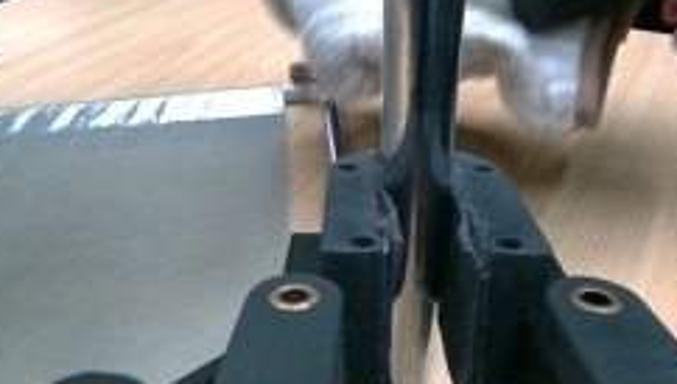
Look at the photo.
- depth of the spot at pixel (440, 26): 0.076 metres.
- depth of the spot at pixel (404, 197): 0.089 metres.
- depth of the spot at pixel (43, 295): 0.242 metres.
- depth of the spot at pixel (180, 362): 0.211 metres.
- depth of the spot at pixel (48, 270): 0.254 metres.
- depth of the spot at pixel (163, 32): 0.473 metres.
